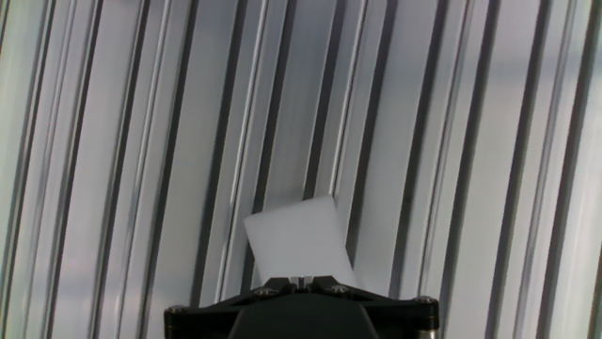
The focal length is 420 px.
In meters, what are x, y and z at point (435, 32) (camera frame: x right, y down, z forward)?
(0.106, -0.115, 0.343)

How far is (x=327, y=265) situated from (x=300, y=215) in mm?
45

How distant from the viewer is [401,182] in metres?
0.344

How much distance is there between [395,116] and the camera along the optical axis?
34.5 centimetres

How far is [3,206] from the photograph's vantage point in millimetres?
357

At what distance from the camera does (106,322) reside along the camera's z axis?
0.354 m

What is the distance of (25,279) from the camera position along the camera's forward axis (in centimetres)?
35.6

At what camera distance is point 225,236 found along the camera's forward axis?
350mm

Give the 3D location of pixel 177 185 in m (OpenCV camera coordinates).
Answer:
(-0.105, 0.009, 0.351)

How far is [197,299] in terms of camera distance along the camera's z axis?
351mm

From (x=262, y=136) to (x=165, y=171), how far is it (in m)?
0.086

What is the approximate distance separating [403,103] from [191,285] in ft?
0.752

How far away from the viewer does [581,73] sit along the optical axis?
1.111 ft

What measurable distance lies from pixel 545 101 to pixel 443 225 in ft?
0.418

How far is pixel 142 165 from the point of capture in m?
0.353

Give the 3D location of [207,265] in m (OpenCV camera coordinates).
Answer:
(-0.080, 0.074, 0.351)

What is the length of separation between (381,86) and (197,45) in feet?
0.508

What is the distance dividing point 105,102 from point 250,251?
0.566 ft
